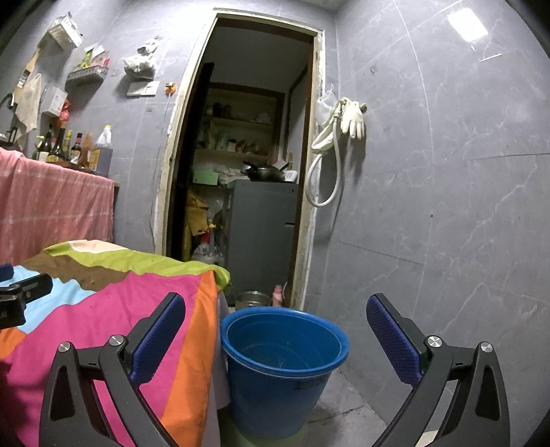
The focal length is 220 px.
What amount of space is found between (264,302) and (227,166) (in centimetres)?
146.0

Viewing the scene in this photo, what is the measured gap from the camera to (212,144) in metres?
2.118

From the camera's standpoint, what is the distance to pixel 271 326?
0.519 meters

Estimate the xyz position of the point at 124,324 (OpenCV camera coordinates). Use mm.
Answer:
(-196, 129, 210)

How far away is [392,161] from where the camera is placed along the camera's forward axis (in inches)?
26.53

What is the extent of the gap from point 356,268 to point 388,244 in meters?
0.206

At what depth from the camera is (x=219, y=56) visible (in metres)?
1.515

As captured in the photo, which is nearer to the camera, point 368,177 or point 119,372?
point 119,372

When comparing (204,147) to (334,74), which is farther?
(204,147)

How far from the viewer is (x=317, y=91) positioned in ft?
3.473

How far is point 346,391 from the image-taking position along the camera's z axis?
655mm

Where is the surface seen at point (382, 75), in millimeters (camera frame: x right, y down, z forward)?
(457, -636, 684)

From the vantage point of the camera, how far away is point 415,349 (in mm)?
62

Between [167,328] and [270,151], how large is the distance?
2.335 meters

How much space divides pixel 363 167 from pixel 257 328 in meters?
0.743

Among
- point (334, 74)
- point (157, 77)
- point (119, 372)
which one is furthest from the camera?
point (334, 74)

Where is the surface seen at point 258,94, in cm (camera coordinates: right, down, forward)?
(-18.2, -147.5, 217.6)

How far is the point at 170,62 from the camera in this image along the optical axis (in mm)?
820

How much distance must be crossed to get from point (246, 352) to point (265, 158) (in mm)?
2060

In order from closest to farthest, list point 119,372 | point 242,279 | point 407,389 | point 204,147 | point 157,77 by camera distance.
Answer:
1. point 119,372
2. point 407,389
3. point 157,77
4. point 242,279
5. point 204,147

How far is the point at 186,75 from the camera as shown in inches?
33.89

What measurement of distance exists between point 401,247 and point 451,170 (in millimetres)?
296

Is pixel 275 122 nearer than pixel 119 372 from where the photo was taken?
No
